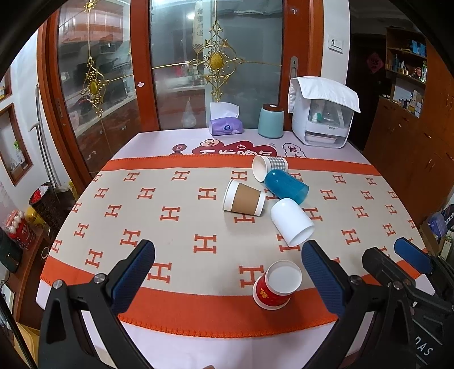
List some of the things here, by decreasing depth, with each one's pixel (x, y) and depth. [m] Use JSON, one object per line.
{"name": "purple tissue pack", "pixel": [226, 125], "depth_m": 0.700}
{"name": "teal canister", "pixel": [270, 124], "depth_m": 0.667}
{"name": "white plastic storage box", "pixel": [323, 109], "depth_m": 0.577}
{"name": "white cloth", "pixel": [311, 87], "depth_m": 0.503}
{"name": "checkered paper cup", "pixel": [261, 165], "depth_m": 0.467}
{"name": "blue plastic cup", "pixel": [282, 184], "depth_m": 0.403}
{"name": "brown paper cup", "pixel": [239, 197], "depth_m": 0.364}
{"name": "white plastic cup", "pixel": [292, 222], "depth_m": 0.315}
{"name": "red paper cup", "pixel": [274, 289], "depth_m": 0.203}

